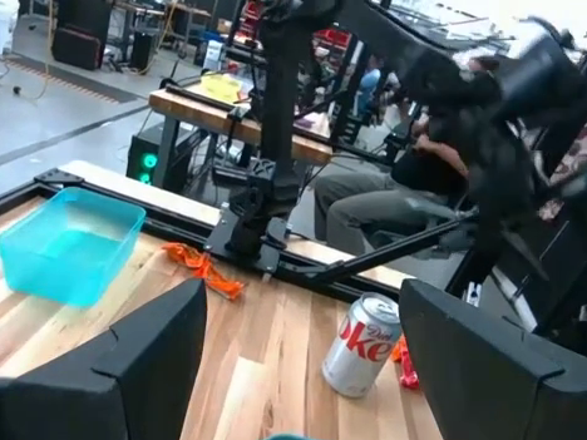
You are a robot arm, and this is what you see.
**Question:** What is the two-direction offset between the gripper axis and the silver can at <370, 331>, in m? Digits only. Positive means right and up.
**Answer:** 0.102, -0.212

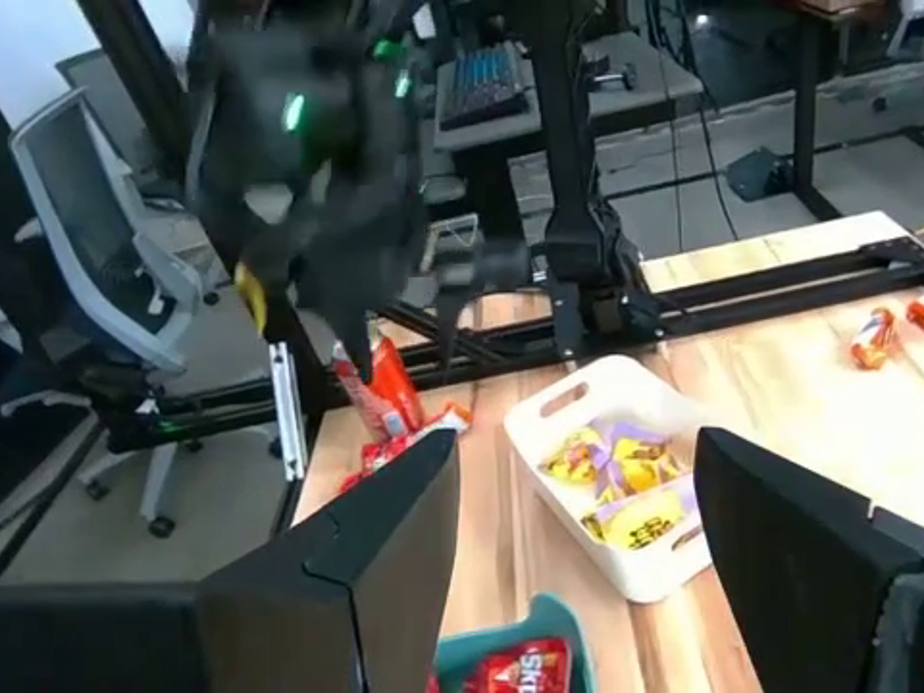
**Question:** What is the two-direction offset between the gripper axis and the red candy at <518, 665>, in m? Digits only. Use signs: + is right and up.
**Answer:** -0.017, -0.295

